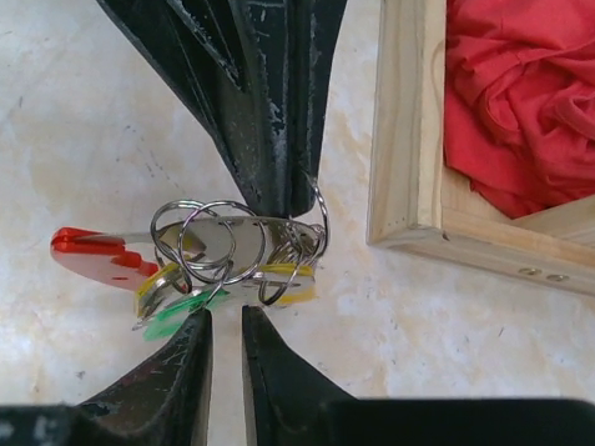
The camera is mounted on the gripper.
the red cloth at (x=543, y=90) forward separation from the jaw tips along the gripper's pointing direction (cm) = 19.4
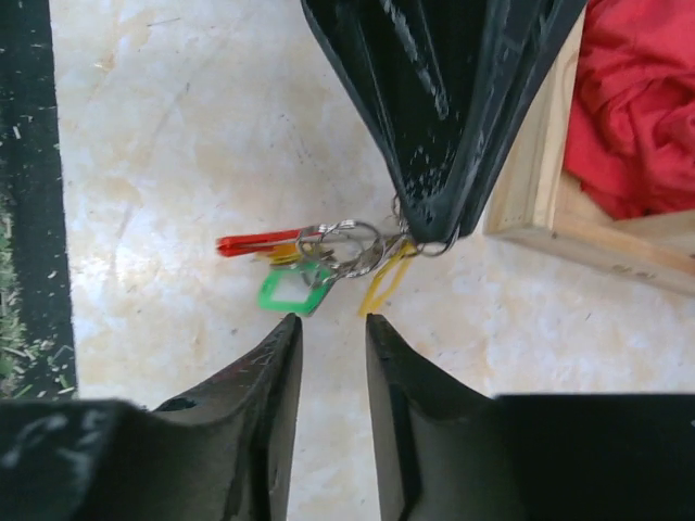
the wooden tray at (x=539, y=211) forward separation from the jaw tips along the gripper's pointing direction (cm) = 11.6
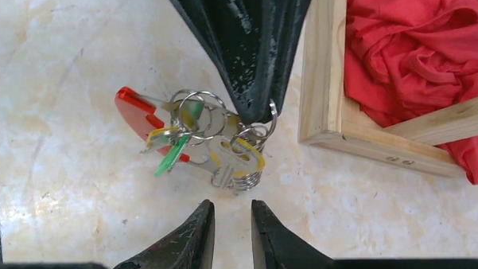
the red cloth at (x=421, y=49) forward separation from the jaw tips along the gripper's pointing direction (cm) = 22.1
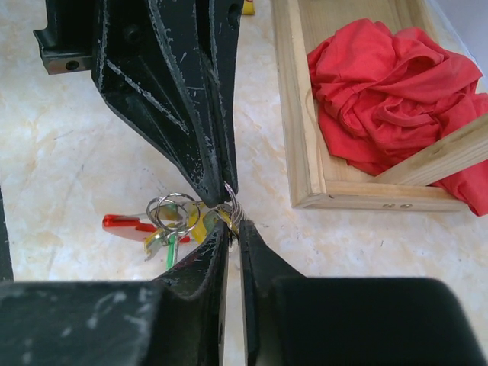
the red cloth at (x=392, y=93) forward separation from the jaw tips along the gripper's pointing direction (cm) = 20.7
